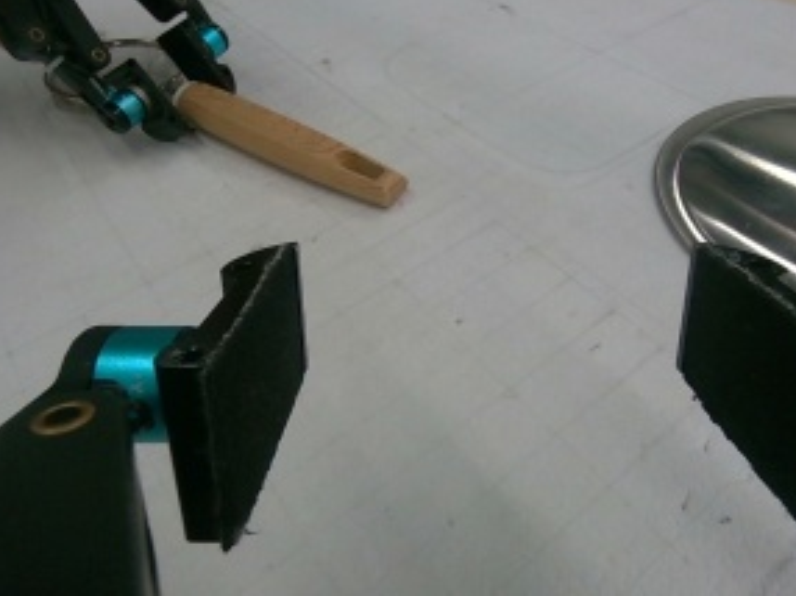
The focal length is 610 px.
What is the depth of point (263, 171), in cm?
26.6
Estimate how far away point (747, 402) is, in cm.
9.1
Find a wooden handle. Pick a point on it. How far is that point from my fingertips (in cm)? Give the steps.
Where the fingertips would meet: pixel (478, 296), depth ≈ 11.2 cm
Wooden handle: pixel (232, 118), depth ≈ 26.6 cm
Forward = object depth - fingertip depth = 26.6 - 11.2 = 15.4 cm
Right of the fingertips ≈ -9.6 cm
Down from the fingertips ≈ -6.9 cm
Distance = √(forward² + right² + down²) = √(15.4² + (-9.6)² + (-6.9)²) = 19.4 cm
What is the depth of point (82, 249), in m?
0.237
